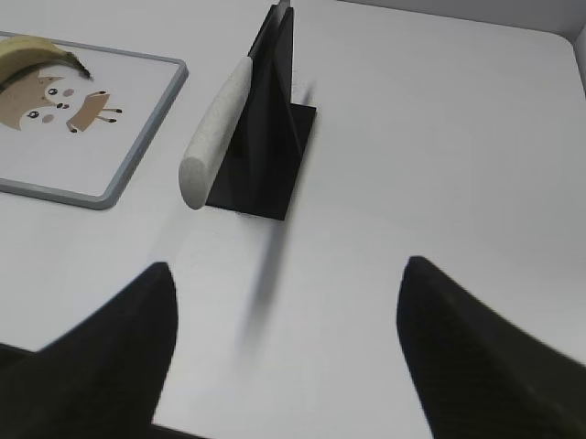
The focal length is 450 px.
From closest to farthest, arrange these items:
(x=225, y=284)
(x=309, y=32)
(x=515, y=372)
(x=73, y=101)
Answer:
(x=515, y=372) → (x=225, y=284) → (x=73, y=101) → (x=309, y=32)

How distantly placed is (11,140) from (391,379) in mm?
427

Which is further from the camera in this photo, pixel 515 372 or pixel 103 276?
pixel 103 276

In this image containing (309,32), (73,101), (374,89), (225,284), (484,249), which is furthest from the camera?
(309,32)

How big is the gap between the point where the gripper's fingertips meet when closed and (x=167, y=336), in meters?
0.033

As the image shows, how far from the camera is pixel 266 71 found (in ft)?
1.185

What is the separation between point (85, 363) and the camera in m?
0.074

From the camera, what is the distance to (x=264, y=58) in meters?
0.362

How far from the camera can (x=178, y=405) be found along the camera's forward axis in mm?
323

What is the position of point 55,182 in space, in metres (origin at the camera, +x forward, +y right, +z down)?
(0.429, -0.227, -0.019)

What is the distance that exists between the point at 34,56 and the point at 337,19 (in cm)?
38.2

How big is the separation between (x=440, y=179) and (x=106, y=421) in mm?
426

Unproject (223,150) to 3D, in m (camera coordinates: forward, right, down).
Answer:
(0.288, -0.046, -0.033)

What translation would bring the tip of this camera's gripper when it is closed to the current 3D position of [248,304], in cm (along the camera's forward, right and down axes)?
(25.0, -3.7, 5.8)

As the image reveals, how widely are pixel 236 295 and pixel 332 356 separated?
0.092m

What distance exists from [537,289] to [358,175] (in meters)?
0.190

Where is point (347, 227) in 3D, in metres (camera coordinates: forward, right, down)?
(0.420, 0.049, 0.023)

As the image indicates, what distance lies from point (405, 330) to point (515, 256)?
1.112ft

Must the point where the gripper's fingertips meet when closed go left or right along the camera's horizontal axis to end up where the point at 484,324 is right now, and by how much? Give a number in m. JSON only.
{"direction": "right", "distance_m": 0.037}

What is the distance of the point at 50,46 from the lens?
0.522 metres

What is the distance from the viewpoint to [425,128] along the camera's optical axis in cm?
50.2

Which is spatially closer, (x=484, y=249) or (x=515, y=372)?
(x=515, y=372)

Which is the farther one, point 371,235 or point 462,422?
point 371,235

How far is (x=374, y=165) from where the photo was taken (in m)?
0.467

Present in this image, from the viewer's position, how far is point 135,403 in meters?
0.091

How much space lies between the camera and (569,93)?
21.60 inches

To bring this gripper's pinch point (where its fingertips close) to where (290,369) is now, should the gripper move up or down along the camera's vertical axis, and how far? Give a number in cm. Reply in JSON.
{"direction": "down", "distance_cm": 10.1}
